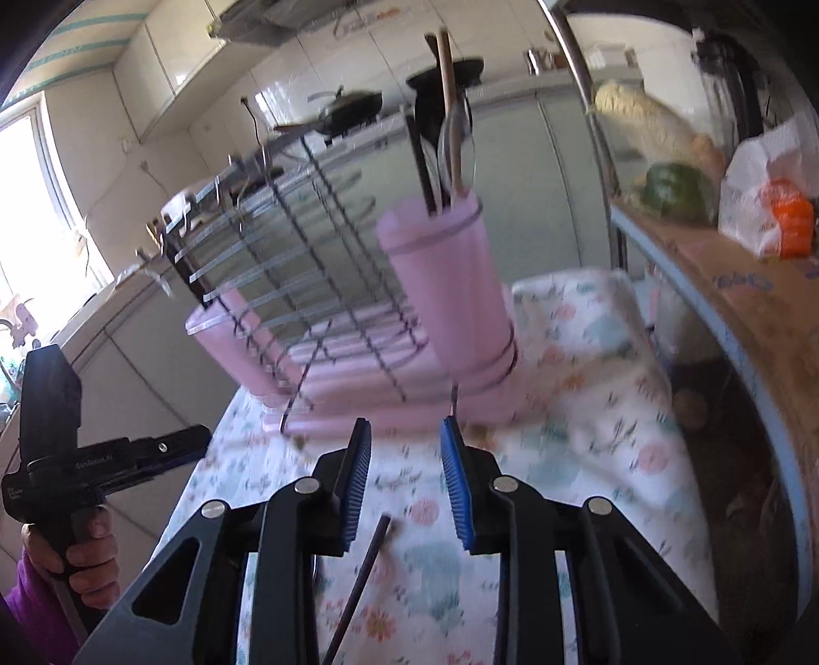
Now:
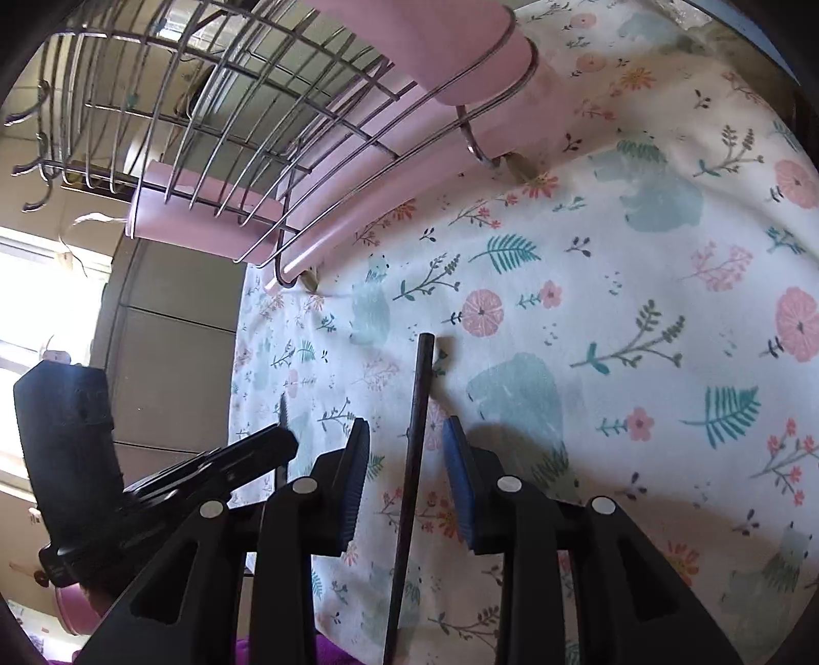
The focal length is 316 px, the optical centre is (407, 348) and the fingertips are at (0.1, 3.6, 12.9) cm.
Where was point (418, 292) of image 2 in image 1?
[387, 487]
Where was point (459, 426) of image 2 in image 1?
[397, 570]
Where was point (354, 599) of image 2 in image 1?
out of view
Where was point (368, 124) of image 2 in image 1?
[386, 351]
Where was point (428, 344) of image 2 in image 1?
[386, 521]
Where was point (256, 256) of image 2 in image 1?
[268, 401]
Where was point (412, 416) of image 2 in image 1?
[364, 561]
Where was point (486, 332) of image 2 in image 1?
[425, 523]
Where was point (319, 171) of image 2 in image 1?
[340, 367]
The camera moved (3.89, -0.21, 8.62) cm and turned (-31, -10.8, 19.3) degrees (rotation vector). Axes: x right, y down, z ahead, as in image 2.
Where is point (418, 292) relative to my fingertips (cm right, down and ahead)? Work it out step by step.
Same point in image 1: (387, 487)
Lens distortion: too large to triangulate
Estimated depth ≈ 16.4 cm
Right of the camera = (x − centre x) × depth / focal length = (418 − 407) × 16.4 / 316 = 0.6 cm
Down from the camera = (y − centre y) × depth / focal length = (292 − 348) × 16.4 / 316 = -2.9 cm
Offset = (right, down, depth) − fingertips = (0.6, -2.9, 16.4) − (0.1, 3.6, 12.9) = (0.5, -6.5, 3.5) cm
Between the fingers? no
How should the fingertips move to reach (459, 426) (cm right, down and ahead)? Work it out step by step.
Same point in image 1: (397, 570)
Lens distortion: too large to triangulate
Estimated depth ≈ 11.2 cm
Right of the camera = (x − centre x) × depth / focal length = (459 − 407) × 11.2 / 316 = 1.8 cm
Down from the camera = (y − centre y) × depth / focal length = (426 − 348) × 11.2 / 316 = 2.8 cm
Offset = (right, down, depth) − fingertips = (1.8, 2.8, 11.2) − (0.1, 3.6, 12.9) = (1.7, -0.8, -1.7) cm
Between the fingers? maybe
